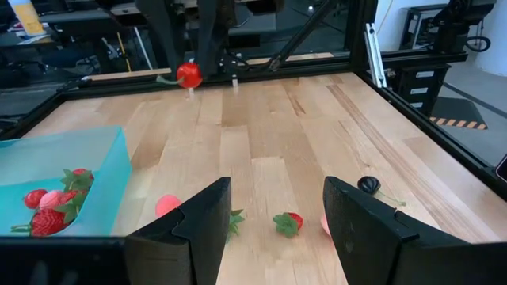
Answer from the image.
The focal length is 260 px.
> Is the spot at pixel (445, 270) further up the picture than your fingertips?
No.
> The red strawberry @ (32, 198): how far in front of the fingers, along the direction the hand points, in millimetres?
About 177mm, forward only.
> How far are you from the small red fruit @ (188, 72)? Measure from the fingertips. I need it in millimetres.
About 183mm from the small red fruit @ (188, 72).
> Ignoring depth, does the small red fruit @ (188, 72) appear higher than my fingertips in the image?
Yes.
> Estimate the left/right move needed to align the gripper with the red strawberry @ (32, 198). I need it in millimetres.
289mm to the left to line up with the red strawberry @ (32, 198).
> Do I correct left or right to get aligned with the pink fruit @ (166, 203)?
Left, I think.
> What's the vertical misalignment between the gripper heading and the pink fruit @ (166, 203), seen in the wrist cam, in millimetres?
Should be 104mm down.
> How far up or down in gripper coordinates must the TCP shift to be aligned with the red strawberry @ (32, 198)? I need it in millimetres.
In the gripper's own frame, the vertical correction needed to align with the red strawberry @ (32, 198) is 115mm down.
